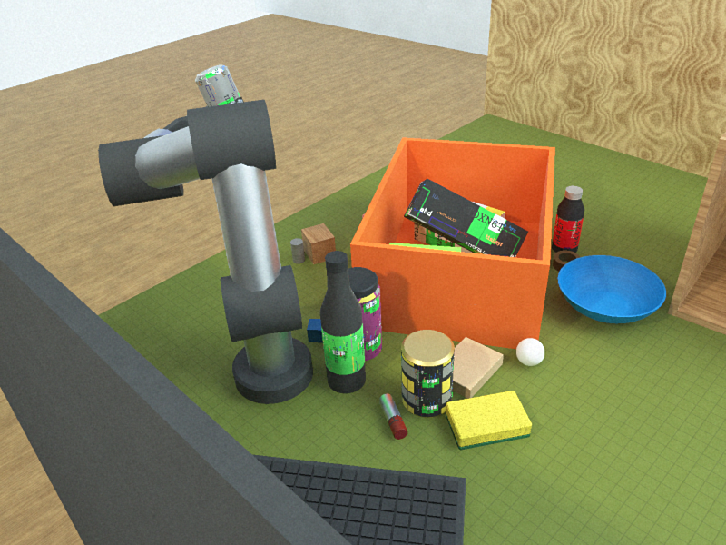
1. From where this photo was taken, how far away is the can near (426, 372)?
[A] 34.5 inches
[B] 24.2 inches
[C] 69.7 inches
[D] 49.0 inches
[A]
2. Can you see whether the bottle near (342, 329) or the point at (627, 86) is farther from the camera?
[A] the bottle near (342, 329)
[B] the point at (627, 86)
[B]
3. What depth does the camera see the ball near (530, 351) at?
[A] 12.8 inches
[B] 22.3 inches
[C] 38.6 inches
[C]
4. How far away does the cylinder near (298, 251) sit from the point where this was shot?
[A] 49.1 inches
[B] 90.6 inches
[A]
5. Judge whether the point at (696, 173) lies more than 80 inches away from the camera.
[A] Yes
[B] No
[B]
